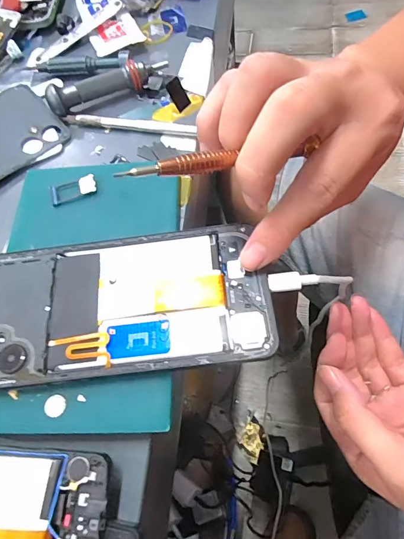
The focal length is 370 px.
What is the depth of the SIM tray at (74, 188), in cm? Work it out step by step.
Edge pixels: (51, 198), (96, 182)
Real size across the line of sight ≈ 3.1 cm
Apparent size = √((96 - 51)² + (198 - 182)²) = 48 px
Depth = focal length × real size / apparent size = 370 × 3.1 / 48 = 23.9 cm
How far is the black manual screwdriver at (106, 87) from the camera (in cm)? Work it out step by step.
Edge pixels: (47, 103), (168, 65)
Real size across the line of sight ≈ 10.3 cm
Apparent size = √((168 - 47)² + (103 - 65)²) = 127 px
Depth = focal length × real size / apparent size = 370 × 10.3 / 127 = 30.0 cm
